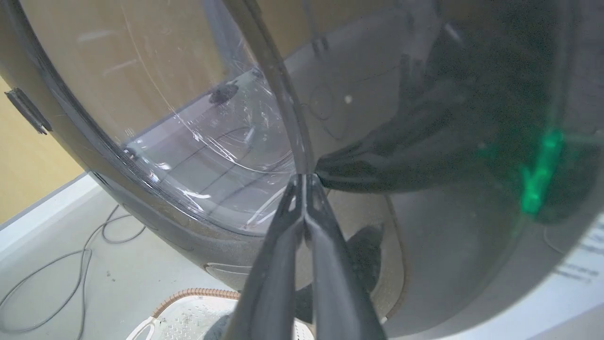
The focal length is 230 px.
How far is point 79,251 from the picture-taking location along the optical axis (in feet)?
2.244

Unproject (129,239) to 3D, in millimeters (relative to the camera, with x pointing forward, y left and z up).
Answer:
(696, 529, -220)

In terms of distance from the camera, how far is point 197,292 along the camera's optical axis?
16.03 inches

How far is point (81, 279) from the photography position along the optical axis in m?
0.614

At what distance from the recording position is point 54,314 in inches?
21.59

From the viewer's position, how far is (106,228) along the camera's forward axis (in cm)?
74.3

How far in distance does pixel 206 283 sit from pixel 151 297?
14.1 centimetres

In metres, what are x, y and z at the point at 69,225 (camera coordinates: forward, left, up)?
(0.772, 0.810, -0.199)

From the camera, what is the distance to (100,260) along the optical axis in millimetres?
654

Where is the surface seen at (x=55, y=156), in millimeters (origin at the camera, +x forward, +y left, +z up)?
(770, 860, 41)

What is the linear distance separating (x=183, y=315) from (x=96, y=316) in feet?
1.055

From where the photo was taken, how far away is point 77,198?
0.859 meters

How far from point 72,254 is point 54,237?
0.138 m

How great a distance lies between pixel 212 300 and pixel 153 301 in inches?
10.11

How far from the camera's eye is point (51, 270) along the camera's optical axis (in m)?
0.645

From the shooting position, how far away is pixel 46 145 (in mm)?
741
